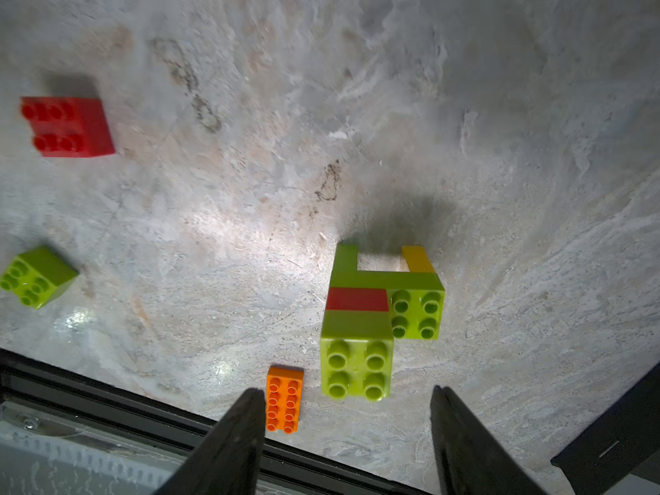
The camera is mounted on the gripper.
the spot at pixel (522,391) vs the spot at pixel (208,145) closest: The spot at pixel (208,145).
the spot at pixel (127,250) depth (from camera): 22.0 centimetres.
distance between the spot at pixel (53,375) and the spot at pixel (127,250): 16.6 centimetres.
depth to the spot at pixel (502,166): 17.5 centimetres.
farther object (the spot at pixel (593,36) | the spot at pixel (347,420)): The spot at pixel (347,420).
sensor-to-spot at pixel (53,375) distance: 28.0 centimetres.
